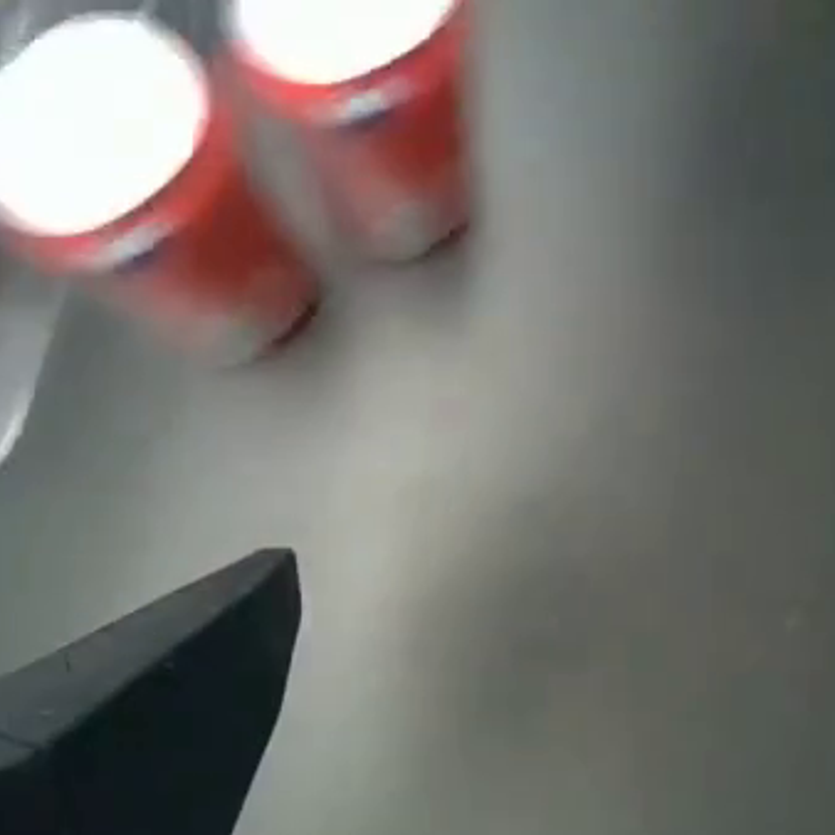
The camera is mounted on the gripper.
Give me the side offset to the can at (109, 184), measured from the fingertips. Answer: 11.6 cm to the left to line up with the can at (109, 184).
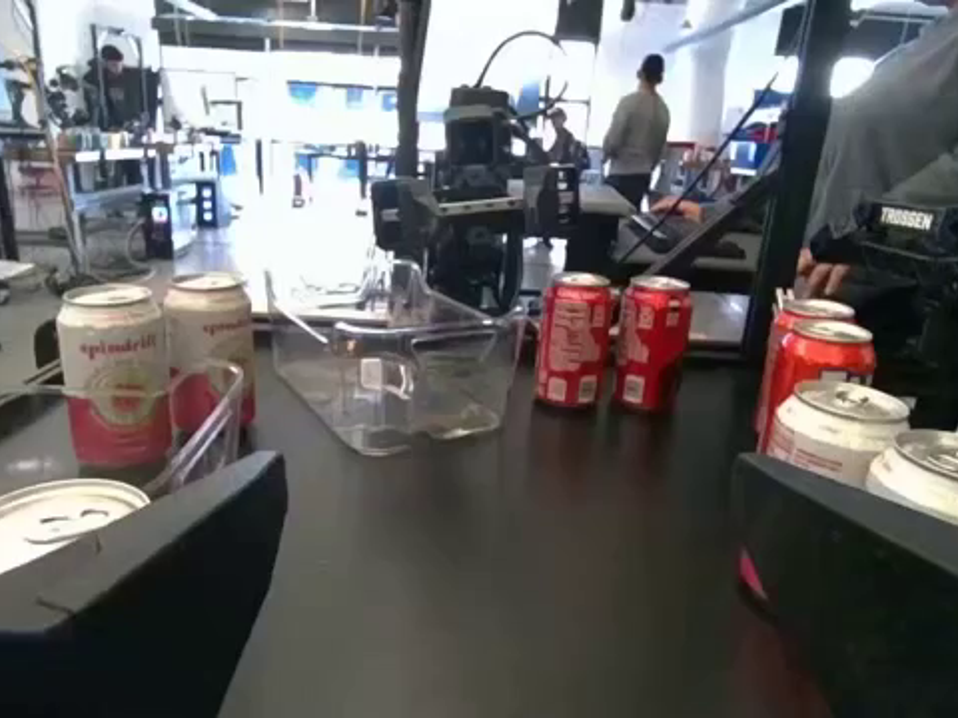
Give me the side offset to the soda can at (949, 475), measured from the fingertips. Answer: 18.1 cm to the right to line up with the soda can at (949, 475).
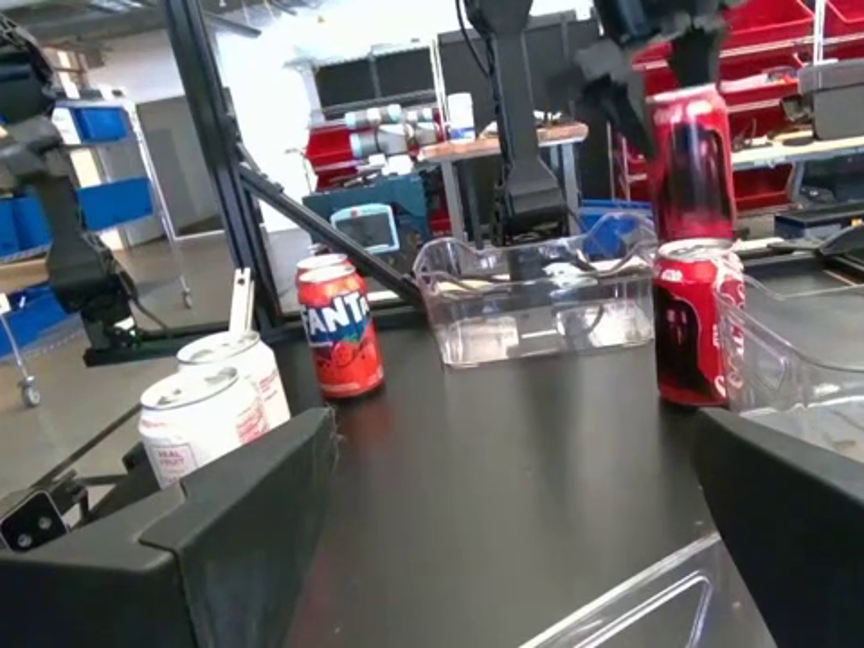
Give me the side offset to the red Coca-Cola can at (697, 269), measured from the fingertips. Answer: 16.4 cm to the right to line up with the red Coca-Cola can at (697, 269).
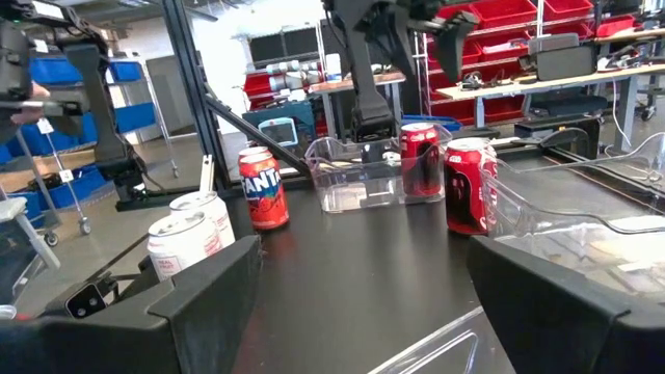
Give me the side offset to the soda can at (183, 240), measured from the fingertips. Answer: 15.3 cm to the left to line up with the soda can at (183, 240).
